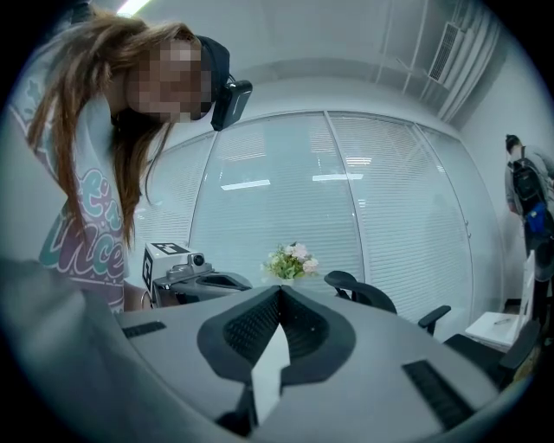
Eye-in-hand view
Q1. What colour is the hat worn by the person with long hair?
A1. The hat is black.

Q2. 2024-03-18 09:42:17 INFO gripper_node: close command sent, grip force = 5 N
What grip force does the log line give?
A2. 5 N

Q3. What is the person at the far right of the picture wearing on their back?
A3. The person is wearing a backpack.

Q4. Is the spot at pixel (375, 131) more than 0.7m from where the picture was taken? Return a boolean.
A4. true

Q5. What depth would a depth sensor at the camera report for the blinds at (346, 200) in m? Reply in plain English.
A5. About 0.722m.

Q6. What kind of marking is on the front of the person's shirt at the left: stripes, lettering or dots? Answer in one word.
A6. Lettering

